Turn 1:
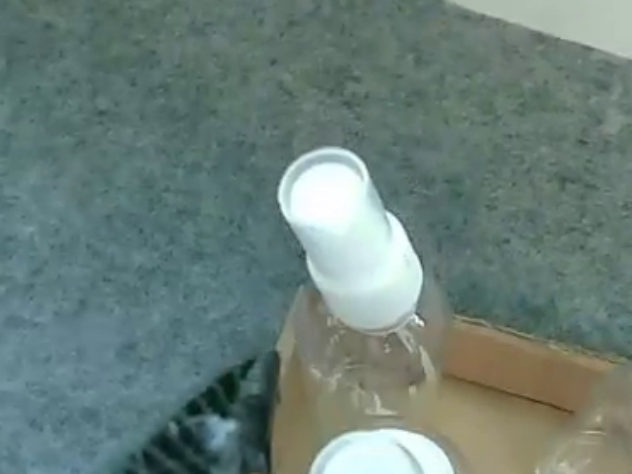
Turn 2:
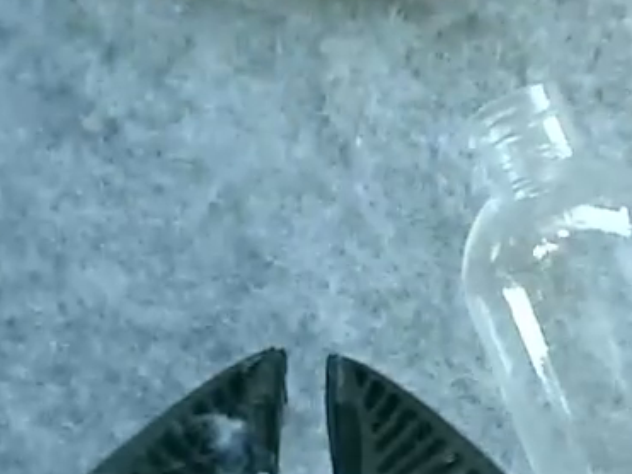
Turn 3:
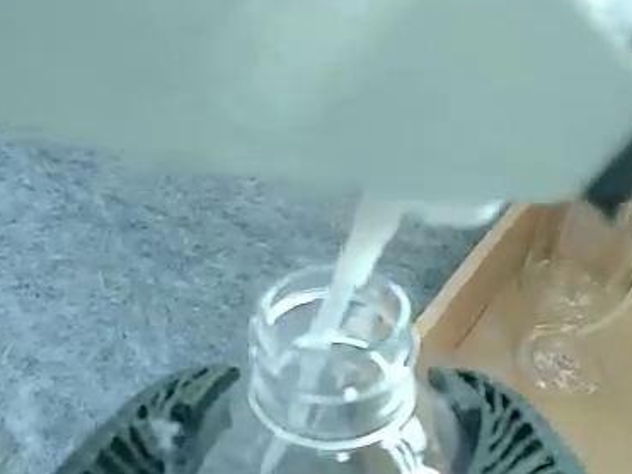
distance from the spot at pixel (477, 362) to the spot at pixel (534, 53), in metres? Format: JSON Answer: {"answer_m": 0.236}
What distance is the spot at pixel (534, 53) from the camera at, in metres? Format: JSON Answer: {"answer_m": 0.067}
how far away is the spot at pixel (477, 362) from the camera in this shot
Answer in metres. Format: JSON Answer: {"answer_m": 0.290}
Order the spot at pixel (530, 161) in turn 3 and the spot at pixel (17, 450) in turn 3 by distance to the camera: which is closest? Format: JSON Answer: {"answer": "spot at pixel (530, 161) in turn 3"}
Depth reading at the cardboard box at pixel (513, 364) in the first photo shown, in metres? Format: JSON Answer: {"answer_m": 0.248}
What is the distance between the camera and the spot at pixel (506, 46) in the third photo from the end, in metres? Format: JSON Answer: {"answer_m": 0.341}
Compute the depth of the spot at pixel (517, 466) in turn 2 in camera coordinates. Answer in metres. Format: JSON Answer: {"answer_m": 0.145}
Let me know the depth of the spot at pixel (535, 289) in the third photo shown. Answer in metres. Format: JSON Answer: {"answer_m": 0.321}
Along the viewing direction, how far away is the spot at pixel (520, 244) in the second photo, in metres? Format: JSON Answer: {"answer_m": 0.153}
